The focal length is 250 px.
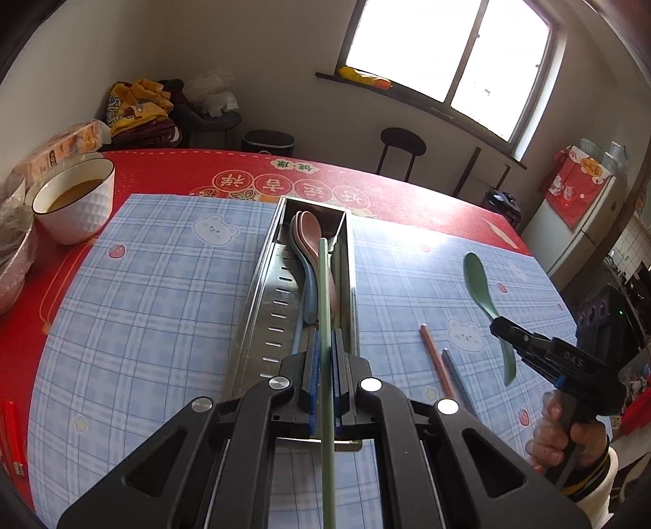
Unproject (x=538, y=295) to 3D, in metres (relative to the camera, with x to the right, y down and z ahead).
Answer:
(0.490, 0.055, 0.413)

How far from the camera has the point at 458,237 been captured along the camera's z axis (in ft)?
1.524

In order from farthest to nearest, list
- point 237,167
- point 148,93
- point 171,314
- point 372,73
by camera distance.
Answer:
point 372,73 → point 148,93 → point 237,167 → point 171,314

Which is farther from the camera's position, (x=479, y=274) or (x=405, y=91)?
(x=405, y=91)

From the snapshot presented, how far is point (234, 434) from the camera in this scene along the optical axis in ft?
0.182

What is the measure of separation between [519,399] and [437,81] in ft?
5.009

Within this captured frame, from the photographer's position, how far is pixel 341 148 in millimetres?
1168

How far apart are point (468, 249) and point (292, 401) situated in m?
0.483

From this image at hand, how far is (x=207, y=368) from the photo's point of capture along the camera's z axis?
7.26 inches

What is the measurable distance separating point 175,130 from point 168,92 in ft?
0.721

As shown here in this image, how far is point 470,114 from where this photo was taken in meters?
1.159

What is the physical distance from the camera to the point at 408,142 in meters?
1.082

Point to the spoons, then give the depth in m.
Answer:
(309, 240), 0.285 m

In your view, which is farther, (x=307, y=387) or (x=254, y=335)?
(x=254, y=335)

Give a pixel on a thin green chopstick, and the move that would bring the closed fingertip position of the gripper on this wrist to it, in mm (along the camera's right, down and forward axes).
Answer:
[325,325], offset (1, -7, -3)

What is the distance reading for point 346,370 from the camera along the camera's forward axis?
92 millimetres

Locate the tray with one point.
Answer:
[260, 292]

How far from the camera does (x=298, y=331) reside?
23.4 cm

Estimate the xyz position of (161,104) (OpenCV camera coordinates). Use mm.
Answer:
(-543, -558, 567)

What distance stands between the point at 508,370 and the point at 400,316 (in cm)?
14.1
